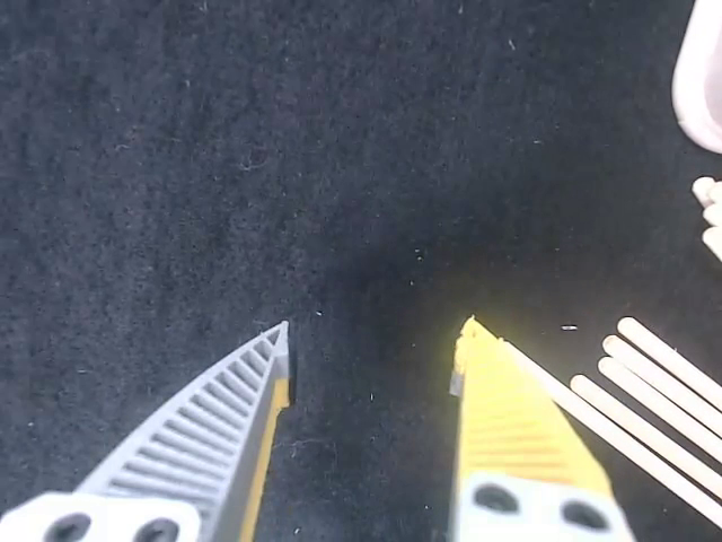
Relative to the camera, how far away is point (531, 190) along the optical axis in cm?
14.8

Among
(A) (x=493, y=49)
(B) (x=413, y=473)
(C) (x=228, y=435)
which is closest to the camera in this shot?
(C) (x=228, y=435)

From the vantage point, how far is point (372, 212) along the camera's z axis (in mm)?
149

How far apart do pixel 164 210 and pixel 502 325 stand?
0.346ft

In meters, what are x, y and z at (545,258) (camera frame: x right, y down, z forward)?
(0.058, -0.002, 0.152)

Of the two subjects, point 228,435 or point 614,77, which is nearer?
point 228,435

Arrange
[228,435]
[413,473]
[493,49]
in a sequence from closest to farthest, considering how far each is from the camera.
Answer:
[228,435]
[493,49]
[413,473]

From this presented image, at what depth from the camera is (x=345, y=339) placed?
0.510 feet

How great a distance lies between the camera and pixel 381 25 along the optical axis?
140 millimetres

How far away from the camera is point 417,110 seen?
0.144 m

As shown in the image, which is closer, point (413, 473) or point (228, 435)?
point (228, 435)

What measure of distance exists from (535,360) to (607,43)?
0.093 meters

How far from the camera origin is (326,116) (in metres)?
0.144

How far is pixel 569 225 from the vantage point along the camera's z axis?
150 millimetres

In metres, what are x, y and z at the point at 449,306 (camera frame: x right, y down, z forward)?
(0.030, 0.013, 0.154)

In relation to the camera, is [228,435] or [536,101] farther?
[536,101]

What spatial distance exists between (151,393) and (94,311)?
0.030 m

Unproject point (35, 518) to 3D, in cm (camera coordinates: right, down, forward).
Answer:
(-4.0, 3.3, 6.6)

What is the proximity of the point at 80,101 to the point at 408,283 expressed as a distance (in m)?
0.106

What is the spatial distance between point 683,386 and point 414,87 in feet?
0.403

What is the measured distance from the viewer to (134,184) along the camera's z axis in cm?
14.7

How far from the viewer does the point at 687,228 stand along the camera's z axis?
0.151 metres
